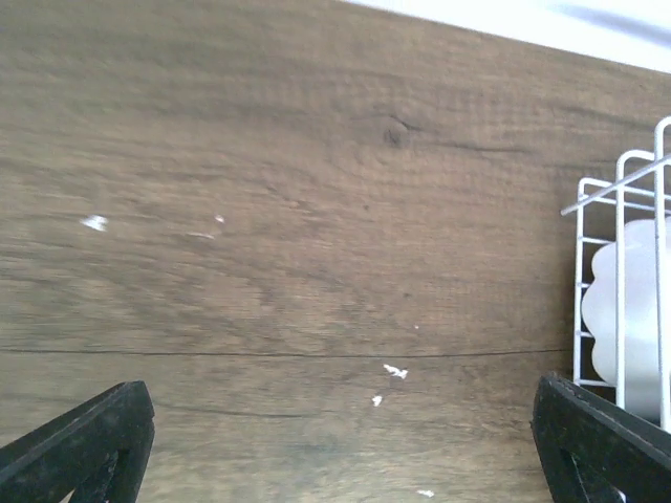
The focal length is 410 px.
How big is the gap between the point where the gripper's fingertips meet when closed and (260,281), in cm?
14.4

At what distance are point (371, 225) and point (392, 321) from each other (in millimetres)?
59

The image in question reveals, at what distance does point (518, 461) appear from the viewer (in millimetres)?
250

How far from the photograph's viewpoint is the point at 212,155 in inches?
9.24

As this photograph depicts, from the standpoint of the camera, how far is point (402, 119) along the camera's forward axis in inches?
10.50

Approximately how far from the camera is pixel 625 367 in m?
0.238

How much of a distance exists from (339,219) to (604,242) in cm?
19.1

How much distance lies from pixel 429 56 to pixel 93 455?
0.288 meters

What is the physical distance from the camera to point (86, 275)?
0.210m

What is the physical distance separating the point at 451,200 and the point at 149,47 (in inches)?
8.02

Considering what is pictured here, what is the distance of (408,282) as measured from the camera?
9.87 inches

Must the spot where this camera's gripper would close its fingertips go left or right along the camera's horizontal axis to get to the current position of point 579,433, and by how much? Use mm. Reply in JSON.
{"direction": "right", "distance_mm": 44}

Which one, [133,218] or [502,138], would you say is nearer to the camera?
[133,218]

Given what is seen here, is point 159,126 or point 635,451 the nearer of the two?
point 635,451

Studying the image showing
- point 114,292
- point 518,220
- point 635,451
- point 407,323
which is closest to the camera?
point 635,451

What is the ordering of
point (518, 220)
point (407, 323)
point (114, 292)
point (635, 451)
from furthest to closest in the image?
1. point (518, 220)
2. point (407, 323)
3. point (114, 292)
4. point (635, 451)

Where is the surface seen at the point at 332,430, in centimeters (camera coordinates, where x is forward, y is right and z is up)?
(22.8, -0.4, -9.7)

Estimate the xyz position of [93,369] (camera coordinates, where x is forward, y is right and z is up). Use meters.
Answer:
(0.205, -0.124, -0.058)

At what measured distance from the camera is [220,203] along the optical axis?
9.12 inches

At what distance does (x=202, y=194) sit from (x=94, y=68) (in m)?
0.092

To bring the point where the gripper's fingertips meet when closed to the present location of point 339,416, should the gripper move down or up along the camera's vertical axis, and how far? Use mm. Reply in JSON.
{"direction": "down", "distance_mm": 56}

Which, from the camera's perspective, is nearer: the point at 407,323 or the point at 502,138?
the point at 407,323

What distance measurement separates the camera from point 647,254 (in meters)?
0.254

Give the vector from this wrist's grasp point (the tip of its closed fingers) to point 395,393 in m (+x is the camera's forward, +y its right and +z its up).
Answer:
(0.144, 0.032, -0.046)

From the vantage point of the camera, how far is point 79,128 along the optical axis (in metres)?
0.220

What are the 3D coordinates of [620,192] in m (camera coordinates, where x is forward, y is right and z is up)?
(0.242, 0.167, 0.037)

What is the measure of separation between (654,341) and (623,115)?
17.9cm
